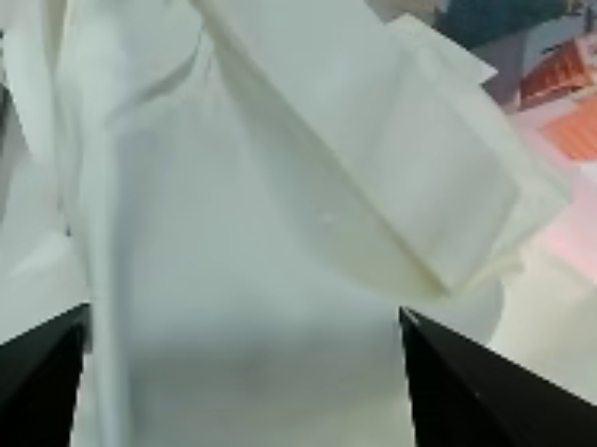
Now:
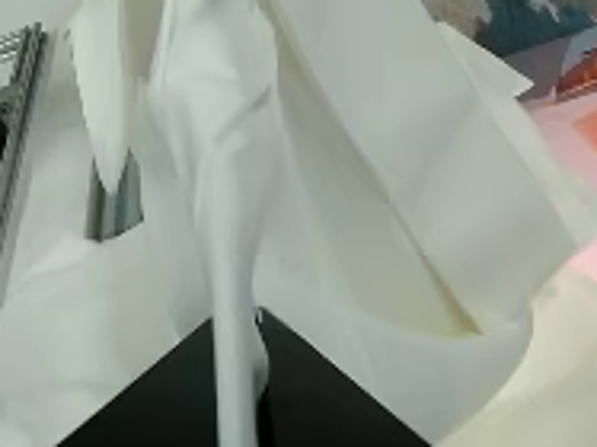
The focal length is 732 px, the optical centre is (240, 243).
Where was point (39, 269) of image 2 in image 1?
[22, 268]
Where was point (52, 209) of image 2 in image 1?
[33, 208]
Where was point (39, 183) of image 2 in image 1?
[19, 184]
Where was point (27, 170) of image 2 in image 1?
[6, 172]
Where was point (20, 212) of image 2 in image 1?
[1, 212]
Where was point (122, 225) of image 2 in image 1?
hidden
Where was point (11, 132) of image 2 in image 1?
out of view
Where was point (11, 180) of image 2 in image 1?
out of view
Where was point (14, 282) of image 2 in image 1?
out of view
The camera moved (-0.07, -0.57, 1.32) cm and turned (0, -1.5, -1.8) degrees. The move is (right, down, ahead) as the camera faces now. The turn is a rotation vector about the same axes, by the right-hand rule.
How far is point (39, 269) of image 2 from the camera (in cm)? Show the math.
In image 1: (22, 268)
Lens distortion: small
Corrected for the turn = (22, 268) rotated by (0, 1.5, 1.8) degrees = (42, 261)
Disparity in y = 261 - 269 = -8 px, too small to triangulate
Depth by eye ≈ 56.7 cm
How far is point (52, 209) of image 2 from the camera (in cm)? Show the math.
In image 1: (33, 208)
Lens distortion: small
Corrected for the turn = (33, 208) rotated by (0, 1.5, 1.8) degrees = (55, 202)
Disparity in y = 202 - 209 = -7 px, too small to triangulate
Depth by eye ≈ 61.5 cm
